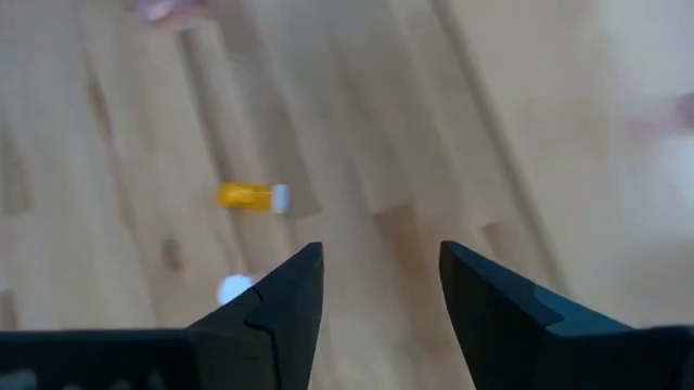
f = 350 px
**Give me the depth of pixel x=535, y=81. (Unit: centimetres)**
Measured from the camera, pixel x=535, y=81 is 35.3 cm away.

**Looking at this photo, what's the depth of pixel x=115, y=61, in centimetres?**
Pixel x=115, y=61 has a depth from the camera of 36.2 cm.

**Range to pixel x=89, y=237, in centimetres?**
The camera is separated from pixel x=89, y=237 by 33.9 cm.

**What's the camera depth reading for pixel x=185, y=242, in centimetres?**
Pixel x=185, y=242 appears at a camera distance of 33.7 cm.

